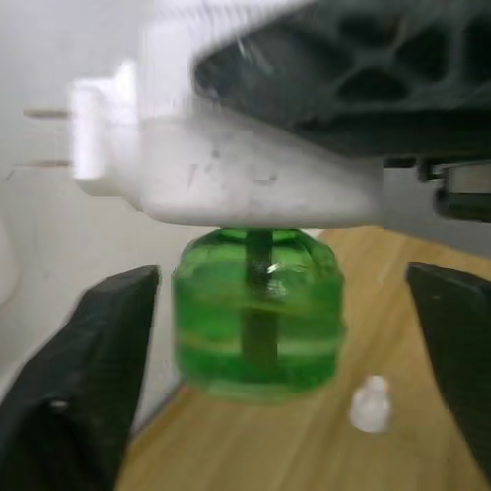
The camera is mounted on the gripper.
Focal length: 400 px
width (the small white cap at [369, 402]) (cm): 3.0
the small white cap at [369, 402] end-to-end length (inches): 1.7
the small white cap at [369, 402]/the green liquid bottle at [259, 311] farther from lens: small white cap
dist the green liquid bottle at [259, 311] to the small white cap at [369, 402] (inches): 10.6
